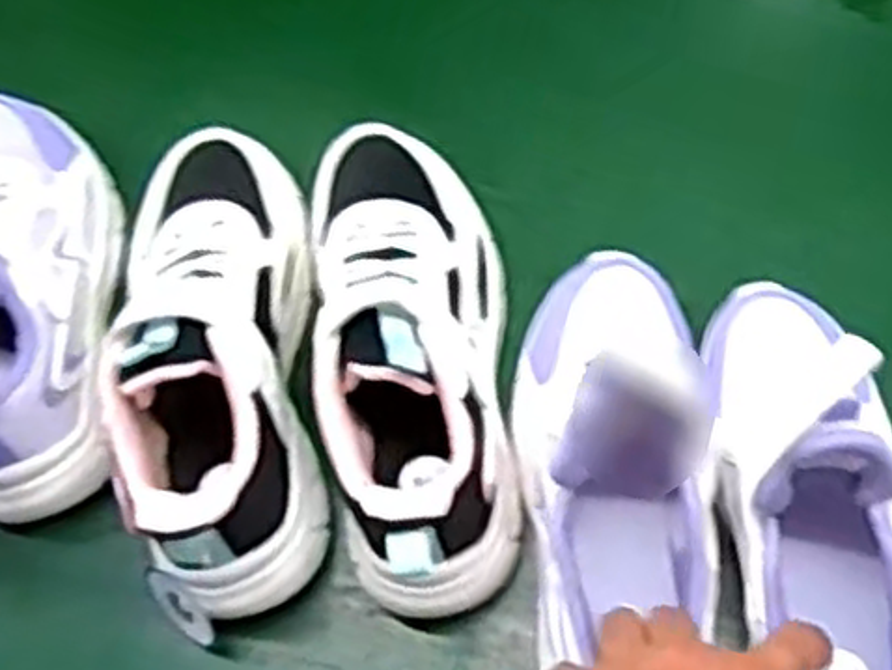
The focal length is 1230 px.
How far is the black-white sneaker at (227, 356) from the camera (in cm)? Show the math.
Edges: (175, 142), (214, 642)
Actual size across the view ≈ 25.4 cm
Size in the image = √((214 - 175)² + (642 - 142)²) = 502 px
Distance from the camera = focal length · actual size / size in the image = 1230 · 25.4 / 502 = 62.2 cm
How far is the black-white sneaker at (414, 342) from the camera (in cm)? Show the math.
Edges: (393, 126), (430, 619)
Actual size across the view ≈ 25.1 cm
Size in the image = √((430 - 393)² + (619 - 126)²) = 494 px
Distance from the camera = focal length · actual size / size in the image = 1230 · 25.1 / 494 = 62.5 cm
